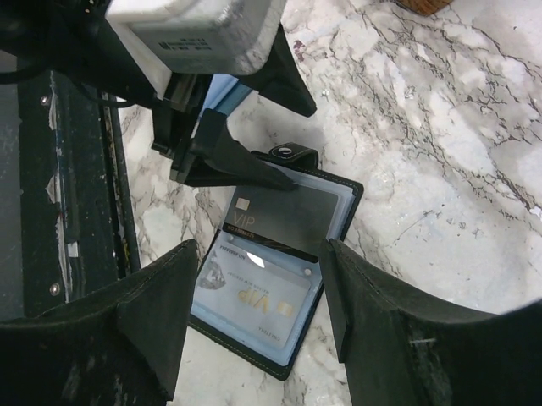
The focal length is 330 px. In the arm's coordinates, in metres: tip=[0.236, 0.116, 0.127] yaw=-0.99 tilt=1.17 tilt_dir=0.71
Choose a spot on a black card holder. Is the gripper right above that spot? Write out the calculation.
Black card holder: pixel (290, 156)
Where the gripper would land: (313, 269)
Offset right in the image ≈ -0.005 m
Offset up in the image ≈ 0.078 m
Image right, in the arm's axes = (cos(yaw), sin(yaw)) = (cos(-0.99), sin(-0.99)) = (0.549, -0.836)
Image up, in the arm's axes = (-sin(yaw), cos(yaw)) = (0.836, 0.549)
Move = offset right × image right + offset up × image up = -0.005 × (0.549, -0.836) + 0.078 × (0.836, 0.549) = (0.062, 0.047) m
Target = tip + move = (0.236, 0.116) + (0.062, 0.047) = (0.298, 0.163) m
Distance to move = √(0.062² + 0.047²) = 0.078 m
Lined up (within 0.02 m)? 0.078 ≥ 0.02, so no
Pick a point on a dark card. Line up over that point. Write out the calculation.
Dark card: pixel (286, 222)
Where the gripper would land: (313, 269)
Offset right in the image ≈ -0.017 m
Offset up in the image ≈ 0.035 m
Image right, in the arm's axes = (cos(yaw), sin(yaw)) = (cos(-0.99), sin(-0.99)) = (0.549, -0.836)
Image up, in the arm's axes = (-sin(yaw), cos(yaw)) = (0.836, 0.549)
Move = offset right × image right + offset up × image up = -0.017 × (0.549, -0.836) + 0.035 × (0.836, 0.549) = (0.020, 0.033) m
Target = tip + move = (0.236, 0.116) + (0.020, 0.033) = (0.256, 0.149) m
Distance to move = √(0.020² + 0.033²) = 0.039 m
Lined up already (within 0.02 m)? 0.039 ≥ 0.02, so no
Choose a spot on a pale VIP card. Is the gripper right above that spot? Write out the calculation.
Pale VIP card: pixel (243, 288)
Where the gripper would land: (313, 269)
Offset right in the image ≈ -0.056 m
Offset up in the image ≈ -0.013 m
Image right, in the arm's axes = (cos(yaw), sin(yaw)) = (cos(-0.99), sin(-0.99)) = (0.549, -0.836)
Image up, in the arm's axes = (-sin(yaw), cos(yaw)) = (0.836, 0.549)
Move = offset right × image right + offset up × image up = -0.056 × (0.549, -0.836) + (-0.013) × (0.836, 0.549) = (-0.042, 0.040) m
Target = tip + move = (0.236, 0.116) + (-0.042, 0.040) = (0.194, 0.156) m
Distance to move = √((-0.042)² + 0.040²) = 0.058 m
Lined up (within 0.02 m)? 0.058 ≥ 0.02, so no
